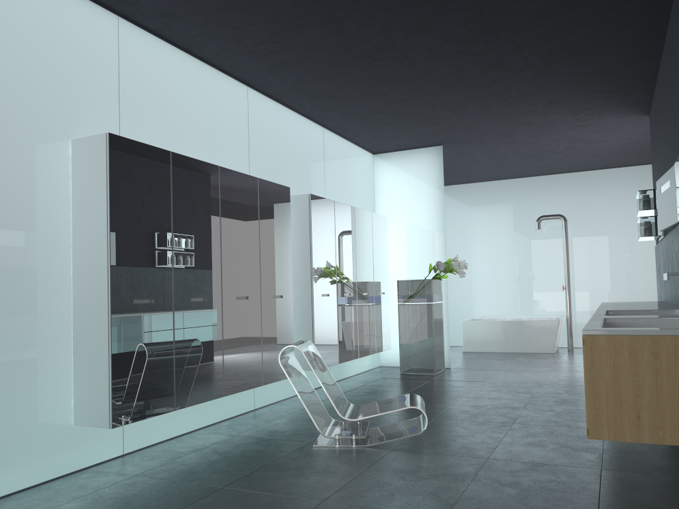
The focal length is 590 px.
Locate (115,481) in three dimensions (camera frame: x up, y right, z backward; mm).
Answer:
(-1544, -1613, -4237)

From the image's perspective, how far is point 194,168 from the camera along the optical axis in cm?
533

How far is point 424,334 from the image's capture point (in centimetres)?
920

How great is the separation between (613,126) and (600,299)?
4473 millimetres

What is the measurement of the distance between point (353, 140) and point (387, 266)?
213 centimetres

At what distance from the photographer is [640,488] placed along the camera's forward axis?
3772 millimetres

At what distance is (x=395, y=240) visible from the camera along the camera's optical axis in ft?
33.8

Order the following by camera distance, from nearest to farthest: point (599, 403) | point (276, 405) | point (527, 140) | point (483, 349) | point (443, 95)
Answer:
1. point (599, 403)
2. point (276, 405)
3. point (443, 95)
4. point (527, 140)
5. point (483, 349)

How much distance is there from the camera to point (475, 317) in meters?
13.5

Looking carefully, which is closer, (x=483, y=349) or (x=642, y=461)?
(x=642, y=461)

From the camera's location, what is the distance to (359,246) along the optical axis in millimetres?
8717

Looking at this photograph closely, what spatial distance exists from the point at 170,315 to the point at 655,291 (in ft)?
34.5

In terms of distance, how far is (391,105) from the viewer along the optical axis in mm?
7828

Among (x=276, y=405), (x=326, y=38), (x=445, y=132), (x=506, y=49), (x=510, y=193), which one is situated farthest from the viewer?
(x=510, y=193)

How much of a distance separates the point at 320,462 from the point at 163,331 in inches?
65.9

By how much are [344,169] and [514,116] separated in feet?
8.74

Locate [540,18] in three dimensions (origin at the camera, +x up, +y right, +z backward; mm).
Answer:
(2293, 1850, -5423)

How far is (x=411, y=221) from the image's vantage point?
10.2m

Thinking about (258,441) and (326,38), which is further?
(326,38)

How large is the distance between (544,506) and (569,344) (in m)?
9.08

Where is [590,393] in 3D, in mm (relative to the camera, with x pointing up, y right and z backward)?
(-644, 1282, -3003)

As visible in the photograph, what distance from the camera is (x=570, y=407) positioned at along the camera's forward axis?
6.39 m
